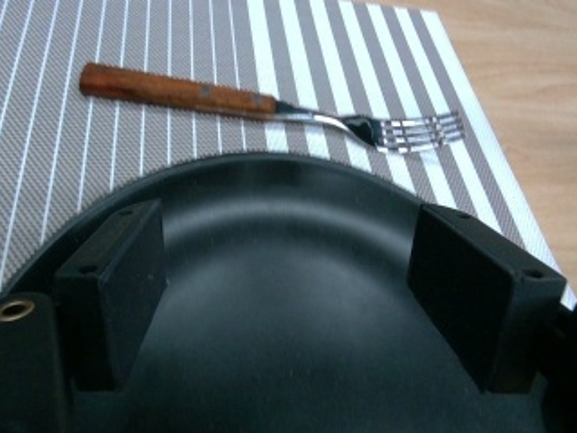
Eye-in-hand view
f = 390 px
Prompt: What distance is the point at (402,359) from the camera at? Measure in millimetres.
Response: 163 mm or so.

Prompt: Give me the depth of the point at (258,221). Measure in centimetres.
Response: Close to 16.9 cm.

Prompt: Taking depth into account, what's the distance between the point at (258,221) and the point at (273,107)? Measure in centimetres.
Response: Around 6.9 cm.

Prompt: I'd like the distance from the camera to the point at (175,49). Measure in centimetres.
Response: 21.8 cm from the camera.

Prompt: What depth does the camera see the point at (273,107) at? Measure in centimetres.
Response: It's roughly 20.4 cm from the lens.

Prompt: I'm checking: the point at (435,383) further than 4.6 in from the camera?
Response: yes

